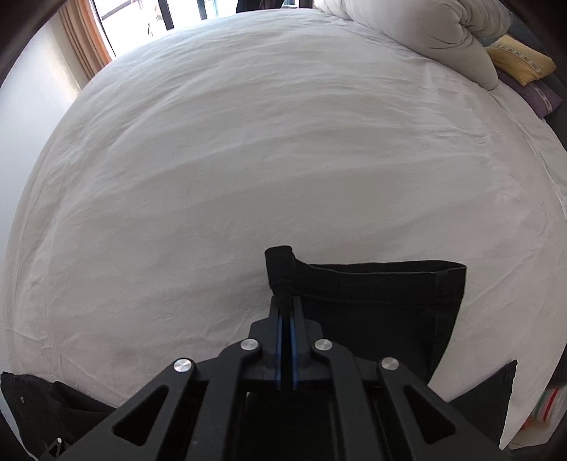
Input: Say the depth of the hem seen at (281, 269).
Output: 4.9 inches.
Input: Please tell me the depth of the white sheet seen at (247, 159) as seen from the camera.
Output: Roughly 6.9 inches from the viewpoint.
Input: Estimate the camera's range to the surface at (203, 227).
Output: The surface at (203, 227) sits about 6.1 inches away.
Input: The surface at (178, 149) — depth?
Output: Maybe 7.4 inches.
Input: depth from camera for the surface at (437, 167)
Output: About 7.0 inches.
Input: Is it more than 3 inches from the camera to the surface at (437, 349)? Reply YES or NO.
Output: YES
Input: Give me the depth of the surface at (253, 135).
Output: Its depth is about 7.3 inches.
Input: Which is the more distant of the surface at (247, 349) and the surface at (249, 243)?
Output: Farther: the surface at (249, 243)
